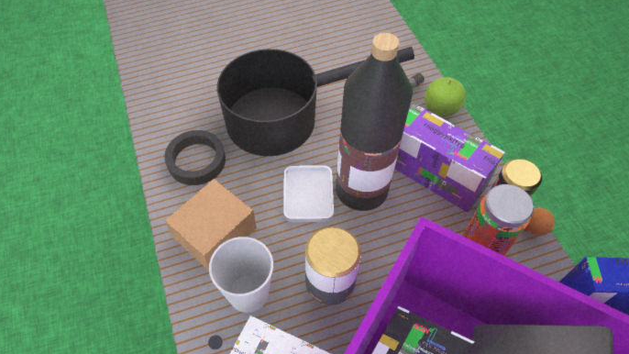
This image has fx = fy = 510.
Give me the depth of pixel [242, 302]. Close to 67.4 cm.
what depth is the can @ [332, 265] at It's about 65.8 cm away.
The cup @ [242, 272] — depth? It's about 75.3 cm away.
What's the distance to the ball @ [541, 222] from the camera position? Depth: 78.0 cm.
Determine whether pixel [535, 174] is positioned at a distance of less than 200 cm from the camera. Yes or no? Yes
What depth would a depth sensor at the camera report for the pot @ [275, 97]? It's 96.7 cm away.
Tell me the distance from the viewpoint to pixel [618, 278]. It's 59.2 cm away.
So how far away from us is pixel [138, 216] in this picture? 166.1 cm, roughly.
